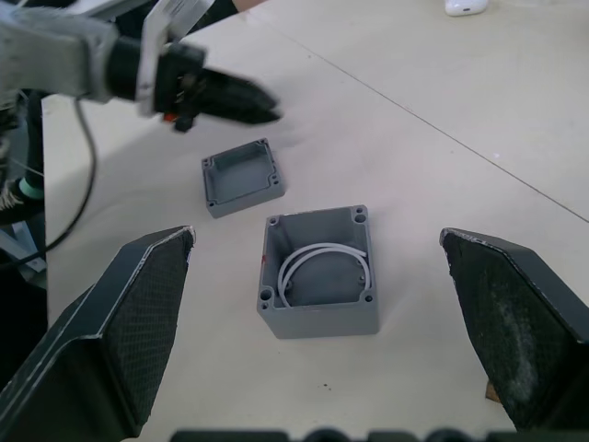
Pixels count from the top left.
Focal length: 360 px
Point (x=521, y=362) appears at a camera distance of 2.7 inches.
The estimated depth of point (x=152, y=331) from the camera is 2.9 inches.
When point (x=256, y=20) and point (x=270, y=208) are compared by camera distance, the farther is point (x=256, y=20).
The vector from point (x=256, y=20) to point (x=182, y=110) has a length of 15.6 inches.
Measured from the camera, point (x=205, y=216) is 12.7 inches away.
